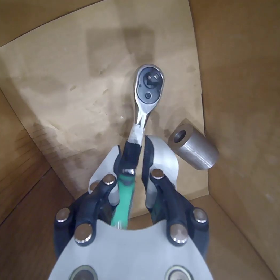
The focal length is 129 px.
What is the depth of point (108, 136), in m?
0.17
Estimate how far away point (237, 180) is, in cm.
14.0
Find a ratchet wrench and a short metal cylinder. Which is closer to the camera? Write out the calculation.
Ratchet wrench: pixel (148, 87), depth ≈ 12.3 cm
Short metal cylinder: pixel (193, 149), depth ≈ 14.9 cm
Depths: 12.3 < 14.9
Closer to the camera: ratchet wrench
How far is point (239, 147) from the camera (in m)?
0.12
